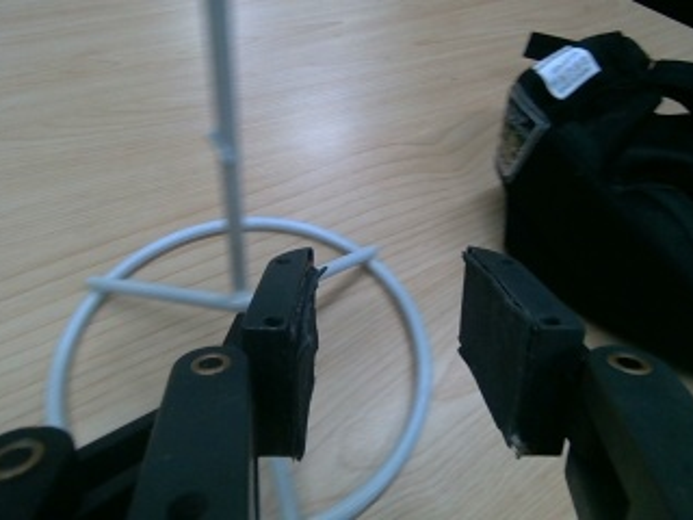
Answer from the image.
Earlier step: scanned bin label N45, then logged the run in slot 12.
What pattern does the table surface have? Light wood grain
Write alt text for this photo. A black two-fingered gripper is open above a wooden surface with a white wire stand and a black fabric item.
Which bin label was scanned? N45
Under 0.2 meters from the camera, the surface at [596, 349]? Yes.
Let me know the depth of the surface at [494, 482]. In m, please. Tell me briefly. The distance from the camera to the surface at [494, 482] is 0.158 meters.
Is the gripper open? Yes, its fingers are apart.
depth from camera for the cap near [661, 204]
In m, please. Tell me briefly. Measured from the camera, the cap near [661, 204] is 0.222 meters away.
